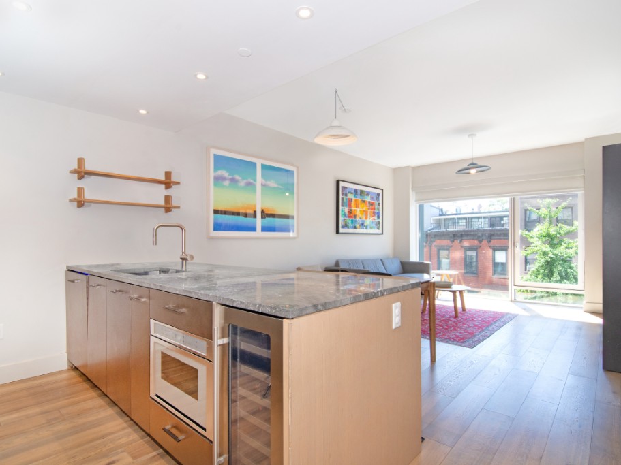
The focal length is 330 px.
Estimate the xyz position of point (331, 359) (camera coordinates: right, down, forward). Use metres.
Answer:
(0.07, 0.45, 1.15)

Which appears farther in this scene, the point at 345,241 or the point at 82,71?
the point at 345,241

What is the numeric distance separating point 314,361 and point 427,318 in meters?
4.03

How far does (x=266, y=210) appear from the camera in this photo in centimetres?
423

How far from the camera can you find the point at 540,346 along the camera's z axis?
348 cm

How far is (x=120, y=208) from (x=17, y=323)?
3.98 ft

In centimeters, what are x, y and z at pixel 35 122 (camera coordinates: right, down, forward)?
(-228, -91, 267)

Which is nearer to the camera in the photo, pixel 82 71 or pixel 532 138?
pixel 82 71

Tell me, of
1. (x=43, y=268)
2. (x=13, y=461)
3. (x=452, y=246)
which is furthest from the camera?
(x=452, y=246)

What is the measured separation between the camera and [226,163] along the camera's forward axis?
12.5 feet

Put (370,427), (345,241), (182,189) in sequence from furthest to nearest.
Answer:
(345,241), (182,189), (370,427)

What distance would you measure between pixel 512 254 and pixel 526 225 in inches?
23.3

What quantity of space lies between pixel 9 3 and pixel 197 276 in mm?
1679

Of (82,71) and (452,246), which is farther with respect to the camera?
(452,246)

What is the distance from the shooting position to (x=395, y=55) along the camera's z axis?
2.63 metres

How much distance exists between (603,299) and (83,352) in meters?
4.33

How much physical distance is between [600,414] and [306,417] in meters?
2.26

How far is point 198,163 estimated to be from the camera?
3574mm

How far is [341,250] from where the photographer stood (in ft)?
18.3

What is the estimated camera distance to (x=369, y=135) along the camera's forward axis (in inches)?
187

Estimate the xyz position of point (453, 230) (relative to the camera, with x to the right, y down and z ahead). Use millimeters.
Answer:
(2968, -40, 6812)

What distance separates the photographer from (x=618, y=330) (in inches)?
111

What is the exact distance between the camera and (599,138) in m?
4.96
